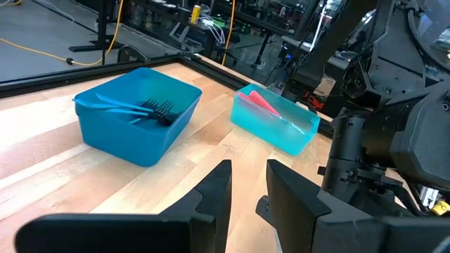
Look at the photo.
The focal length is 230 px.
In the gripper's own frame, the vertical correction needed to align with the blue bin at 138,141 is 0.06 meters down.
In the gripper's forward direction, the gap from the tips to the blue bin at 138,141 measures 0.17 meters.
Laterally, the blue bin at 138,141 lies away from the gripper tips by 0.12 meters to the left.
